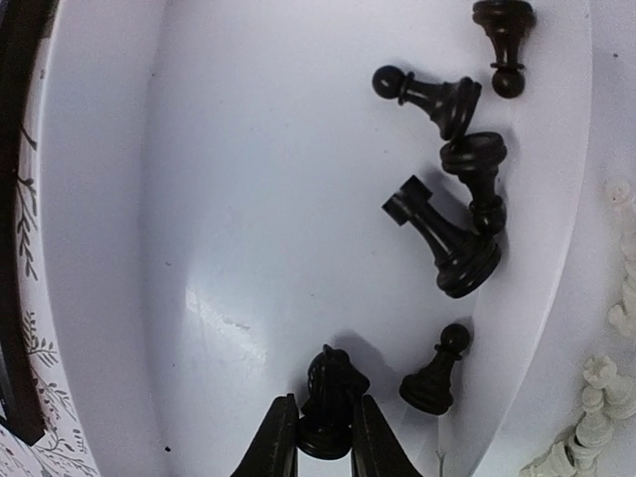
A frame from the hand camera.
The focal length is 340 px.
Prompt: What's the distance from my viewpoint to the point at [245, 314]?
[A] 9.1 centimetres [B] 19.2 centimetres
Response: [A] 9.1 centimetres

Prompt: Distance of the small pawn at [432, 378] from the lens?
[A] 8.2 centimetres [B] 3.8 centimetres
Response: [A] 8.2 centimetres

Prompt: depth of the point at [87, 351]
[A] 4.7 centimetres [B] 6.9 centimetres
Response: [B] 6.9 centimetres

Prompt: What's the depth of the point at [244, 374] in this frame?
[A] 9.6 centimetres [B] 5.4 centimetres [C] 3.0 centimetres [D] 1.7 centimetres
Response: [A] 9.6 centimetres

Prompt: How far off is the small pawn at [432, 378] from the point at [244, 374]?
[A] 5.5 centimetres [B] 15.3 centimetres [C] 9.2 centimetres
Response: [A] 5.5 centimetres

